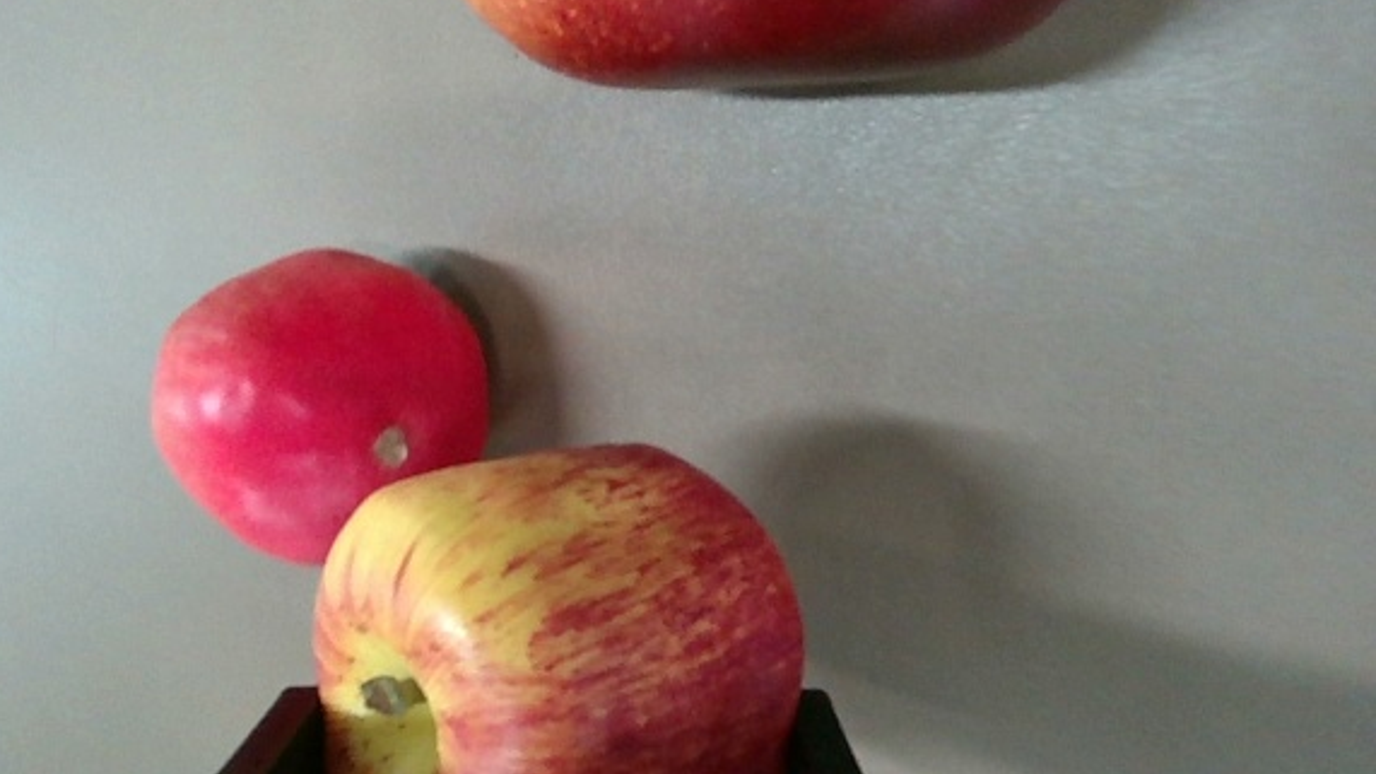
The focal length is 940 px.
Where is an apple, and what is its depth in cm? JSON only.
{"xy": [560, 632], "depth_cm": 11.9}
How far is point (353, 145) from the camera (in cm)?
25.7
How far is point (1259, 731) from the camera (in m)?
0.147
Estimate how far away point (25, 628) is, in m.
0.551
